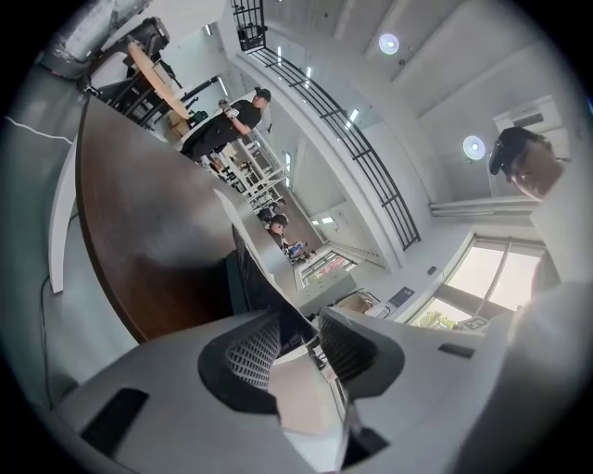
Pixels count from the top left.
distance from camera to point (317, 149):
259 centimeters
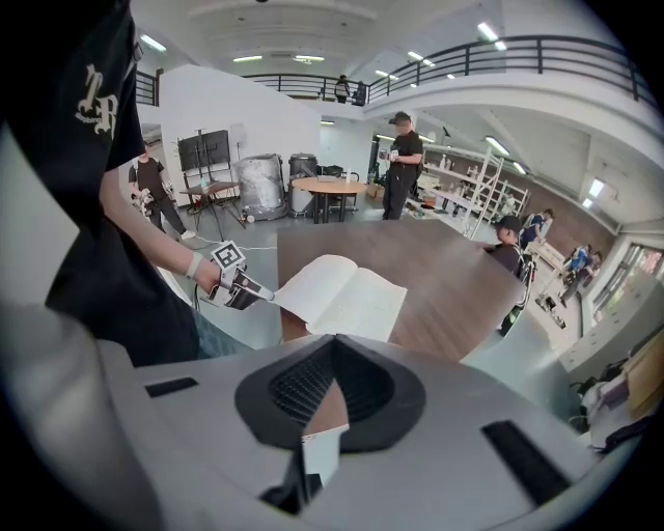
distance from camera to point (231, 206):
305 centimeters
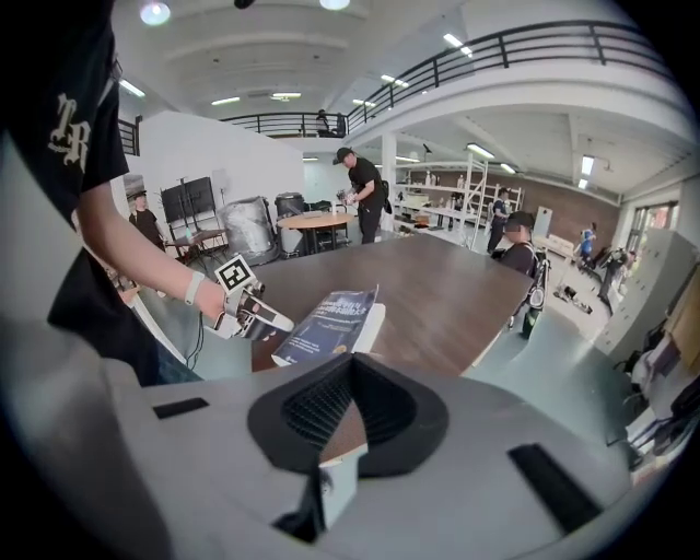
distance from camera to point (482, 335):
37 centimeters
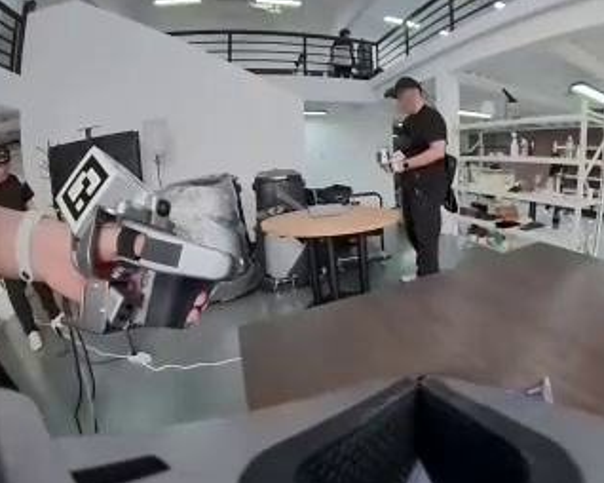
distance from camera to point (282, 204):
292 centimeters
